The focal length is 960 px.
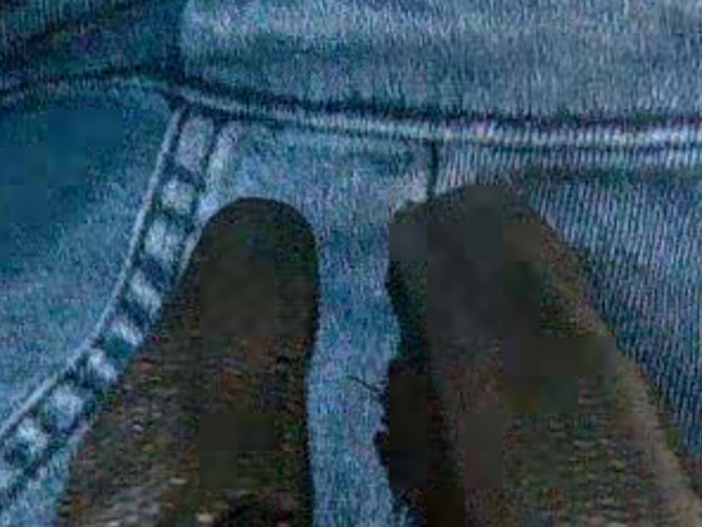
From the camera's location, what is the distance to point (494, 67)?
0.118 metres

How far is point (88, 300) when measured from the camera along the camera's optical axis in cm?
13.0

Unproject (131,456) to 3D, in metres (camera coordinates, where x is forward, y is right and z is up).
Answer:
(0.064, -0.015, -0.013)

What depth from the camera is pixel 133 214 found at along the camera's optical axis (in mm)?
133

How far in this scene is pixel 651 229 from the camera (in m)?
0.114

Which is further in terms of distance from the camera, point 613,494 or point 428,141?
point 428,141

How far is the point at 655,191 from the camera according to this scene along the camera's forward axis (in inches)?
4.52

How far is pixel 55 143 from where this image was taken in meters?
0.137

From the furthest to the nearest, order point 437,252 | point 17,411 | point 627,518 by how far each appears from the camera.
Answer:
point 17,411 → point 437,252 → point 627,518

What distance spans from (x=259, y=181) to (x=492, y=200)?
0.143 ft

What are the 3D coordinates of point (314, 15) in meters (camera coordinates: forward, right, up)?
(0.121, -0.005, 0.032)

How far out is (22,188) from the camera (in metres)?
0.136

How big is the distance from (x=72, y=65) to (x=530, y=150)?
0.066m

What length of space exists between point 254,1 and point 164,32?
0.015m

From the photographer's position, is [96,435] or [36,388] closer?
[96,435]

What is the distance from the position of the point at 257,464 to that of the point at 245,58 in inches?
2.98

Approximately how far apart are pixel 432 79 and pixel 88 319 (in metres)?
0.056

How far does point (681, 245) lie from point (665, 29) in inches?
1.03

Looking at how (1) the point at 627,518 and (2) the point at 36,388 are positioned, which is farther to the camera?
(2) the point at 36,388

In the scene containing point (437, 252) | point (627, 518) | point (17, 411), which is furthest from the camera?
point (17, 411)

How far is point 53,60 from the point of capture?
0.435 ft

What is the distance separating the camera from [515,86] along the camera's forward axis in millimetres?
119

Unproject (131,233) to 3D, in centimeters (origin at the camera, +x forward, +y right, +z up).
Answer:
(13.2, -3.1, 0.4)
